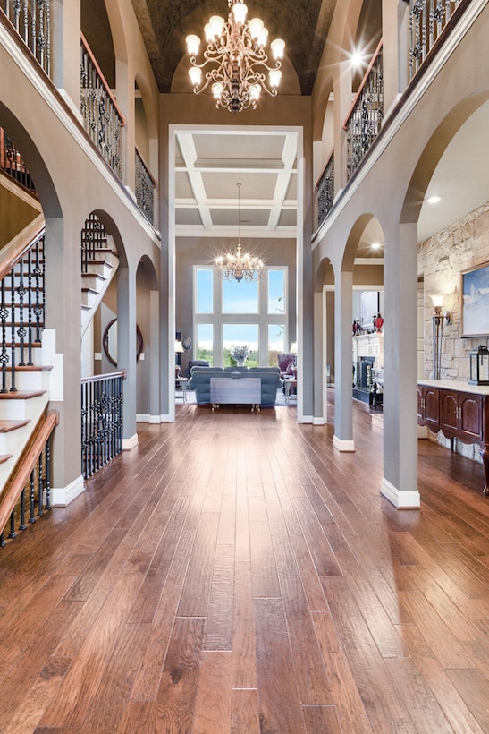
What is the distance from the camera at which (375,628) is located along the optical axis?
222cm

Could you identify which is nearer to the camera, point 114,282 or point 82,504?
point 82,504

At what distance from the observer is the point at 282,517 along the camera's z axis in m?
3.65

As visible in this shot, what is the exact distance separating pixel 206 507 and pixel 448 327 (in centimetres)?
426

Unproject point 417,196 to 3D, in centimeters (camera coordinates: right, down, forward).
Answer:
(128, -127, 360)

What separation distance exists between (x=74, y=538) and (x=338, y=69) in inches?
244

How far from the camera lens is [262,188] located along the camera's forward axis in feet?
37.0

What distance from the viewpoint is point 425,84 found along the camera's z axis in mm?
3141

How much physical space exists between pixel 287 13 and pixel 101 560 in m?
8.18

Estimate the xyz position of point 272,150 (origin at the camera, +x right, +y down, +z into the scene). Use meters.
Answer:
(0.54, -4.18, 9.33)

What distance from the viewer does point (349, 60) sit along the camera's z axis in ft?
19.7

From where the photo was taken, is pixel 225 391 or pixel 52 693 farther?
pixel 225 391

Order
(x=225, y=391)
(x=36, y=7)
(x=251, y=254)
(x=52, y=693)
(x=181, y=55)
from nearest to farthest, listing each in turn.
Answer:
(x=52, y=693), (x=36, y=7), (x=181, y=55), (x=225, y=391), (x=251, y=254)

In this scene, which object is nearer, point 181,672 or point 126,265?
point 181,672

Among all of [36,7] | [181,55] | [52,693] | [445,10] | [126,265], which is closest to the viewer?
[52,693]

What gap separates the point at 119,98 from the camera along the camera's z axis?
5.96m

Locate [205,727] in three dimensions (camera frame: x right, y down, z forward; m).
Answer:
(-0.13, 1.19, 1.64)

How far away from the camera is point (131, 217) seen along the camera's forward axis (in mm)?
6236

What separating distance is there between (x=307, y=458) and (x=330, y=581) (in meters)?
3.03

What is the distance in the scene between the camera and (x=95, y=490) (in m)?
4.40

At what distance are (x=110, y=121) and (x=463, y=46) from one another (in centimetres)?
407

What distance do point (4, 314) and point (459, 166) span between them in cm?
391

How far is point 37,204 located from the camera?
21.0ft
